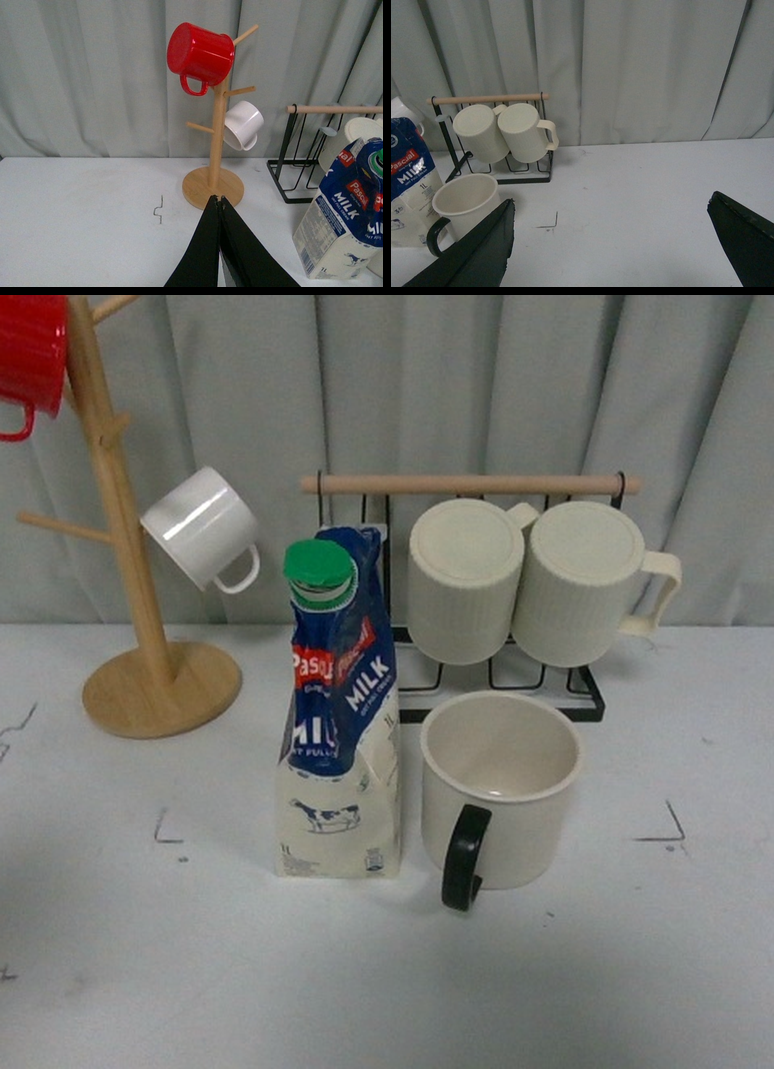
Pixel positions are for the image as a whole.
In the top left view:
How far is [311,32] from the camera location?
419mm

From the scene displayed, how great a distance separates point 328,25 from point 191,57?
0.283m

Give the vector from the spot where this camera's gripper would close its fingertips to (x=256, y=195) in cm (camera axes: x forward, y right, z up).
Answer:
(38.3, 12.4, -7.7)

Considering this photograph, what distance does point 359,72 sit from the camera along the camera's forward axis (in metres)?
0.453

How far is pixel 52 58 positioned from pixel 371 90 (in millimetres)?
612

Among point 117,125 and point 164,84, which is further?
point 117,125

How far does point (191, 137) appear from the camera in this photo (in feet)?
1.769

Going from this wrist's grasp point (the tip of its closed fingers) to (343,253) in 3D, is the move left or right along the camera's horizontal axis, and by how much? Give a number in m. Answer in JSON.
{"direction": "right", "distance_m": 0.177}

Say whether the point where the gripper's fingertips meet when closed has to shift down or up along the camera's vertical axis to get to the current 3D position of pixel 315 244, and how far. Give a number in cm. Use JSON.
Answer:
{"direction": "down", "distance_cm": 11.5}

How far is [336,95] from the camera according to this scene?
1.611 ft

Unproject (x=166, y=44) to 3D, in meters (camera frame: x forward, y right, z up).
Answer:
(0.412, -0.043, 0.178)

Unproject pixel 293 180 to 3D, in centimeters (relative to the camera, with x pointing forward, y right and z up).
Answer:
(52.4, 22.4, -7.3)

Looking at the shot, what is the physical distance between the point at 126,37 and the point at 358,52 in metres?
0.429

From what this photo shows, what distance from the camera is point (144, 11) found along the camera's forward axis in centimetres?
38.7

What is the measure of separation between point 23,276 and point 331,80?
614mm

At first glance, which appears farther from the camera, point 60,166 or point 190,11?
point 60,166

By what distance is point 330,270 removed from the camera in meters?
0.319

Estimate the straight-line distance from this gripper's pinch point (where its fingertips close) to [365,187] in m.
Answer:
0.261

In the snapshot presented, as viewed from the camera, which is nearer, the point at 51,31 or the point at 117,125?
the point at 51,31

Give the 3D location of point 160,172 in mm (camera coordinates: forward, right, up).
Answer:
(545, -71, -58)

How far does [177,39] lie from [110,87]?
0.189m

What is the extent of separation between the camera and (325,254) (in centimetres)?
30.7

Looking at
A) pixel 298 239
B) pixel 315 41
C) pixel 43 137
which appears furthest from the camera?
pixel 43 137

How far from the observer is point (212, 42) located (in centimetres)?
30.7

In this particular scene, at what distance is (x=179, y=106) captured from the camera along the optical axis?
480 mm

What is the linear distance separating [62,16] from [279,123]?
45.7 cm

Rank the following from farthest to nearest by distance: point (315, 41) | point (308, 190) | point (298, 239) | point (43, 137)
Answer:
point (43, 137), point (308, 190), point (315, 41), point (298, 239)
